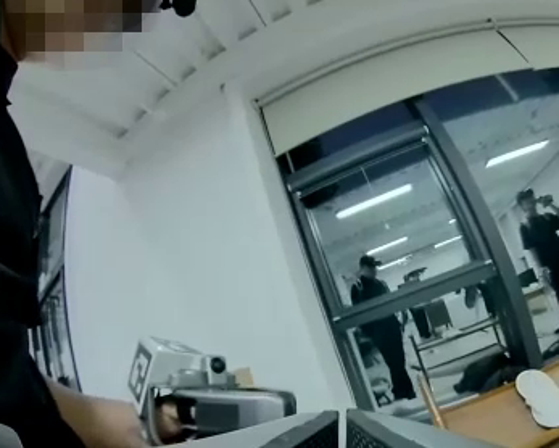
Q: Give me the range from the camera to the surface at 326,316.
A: Roughly 111.8cm.
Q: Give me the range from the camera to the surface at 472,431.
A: Roughly 33.1cm.
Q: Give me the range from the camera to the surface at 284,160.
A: Roughly 152.1cm.
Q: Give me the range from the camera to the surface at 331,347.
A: Roughly 99.8cm.
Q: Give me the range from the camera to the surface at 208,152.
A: Roughly 147.5cm.
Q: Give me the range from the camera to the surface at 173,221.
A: Roughly 146.1cm.
